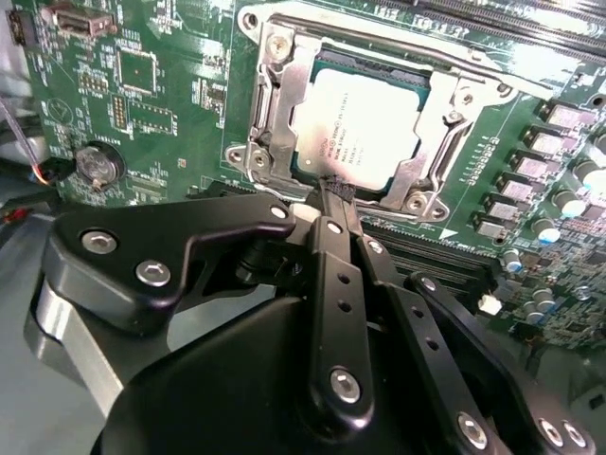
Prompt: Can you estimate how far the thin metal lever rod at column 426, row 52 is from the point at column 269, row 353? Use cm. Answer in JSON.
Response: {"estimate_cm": 11.3}

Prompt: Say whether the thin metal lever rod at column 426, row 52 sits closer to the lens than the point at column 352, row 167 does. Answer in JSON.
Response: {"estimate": true}

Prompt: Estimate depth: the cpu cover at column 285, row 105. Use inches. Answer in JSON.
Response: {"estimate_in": 5.6}

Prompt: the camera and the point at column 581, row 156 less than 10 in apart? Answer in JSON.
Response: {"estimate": true}

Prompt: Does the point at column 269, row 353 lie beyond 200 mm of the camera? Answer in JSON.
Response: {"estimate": false}

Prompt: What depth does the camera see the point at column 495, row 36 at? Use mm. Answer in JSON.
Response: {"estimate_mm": 122}

